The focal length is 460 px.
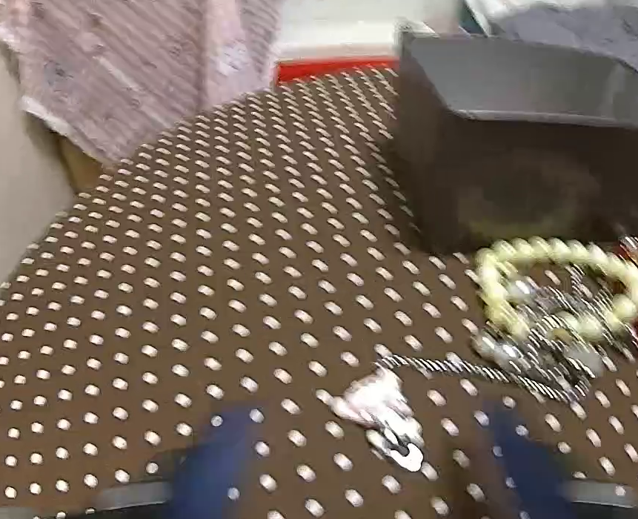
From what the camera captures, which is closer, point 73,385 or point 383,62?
point 73,385

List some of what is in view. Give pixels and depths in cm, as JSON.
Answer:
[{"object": "small pink charm", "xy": [376, 410], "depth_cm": 13.9}, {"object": "box", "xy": [542, 180], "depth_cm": 16.2}]

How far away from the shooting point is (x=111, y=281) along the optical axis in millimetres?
183

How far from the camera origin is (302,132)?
0.265 meters

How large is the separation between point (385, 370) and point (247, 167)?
0.140 metres

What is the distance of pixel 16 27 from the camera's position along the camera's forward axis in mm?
686

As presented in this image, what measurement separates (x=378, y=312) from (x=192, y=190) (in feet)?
0.389

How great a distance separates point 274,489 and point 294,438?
18 mm

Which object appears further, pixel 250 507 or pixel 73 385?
pixel 73 385

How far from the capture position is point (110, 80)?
0.845m

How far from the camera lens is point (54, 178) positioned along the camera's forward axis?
961 mm

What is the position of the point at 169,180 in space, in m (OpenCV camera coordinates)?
(-0.081, -0.043, 0.235)

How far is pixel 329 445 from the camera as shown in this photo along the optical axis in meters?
0.131

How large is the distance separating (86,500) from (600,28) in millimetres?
1610

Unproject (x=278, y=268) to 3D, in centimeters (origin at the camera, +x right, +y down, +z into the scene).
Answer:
(-1.6, 0.4, 18.5)

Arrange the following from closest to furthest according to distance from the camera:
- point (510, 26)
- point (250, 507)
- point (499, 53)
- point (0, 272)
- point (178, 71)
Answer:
point (250, 507)
point (499, 53)
point (0, 272)
point (178, 71)
point (510, 26)

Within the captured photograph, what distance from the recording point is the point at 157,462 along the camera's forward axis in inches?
4.98

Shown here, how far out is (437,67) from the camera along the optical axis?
0.217m
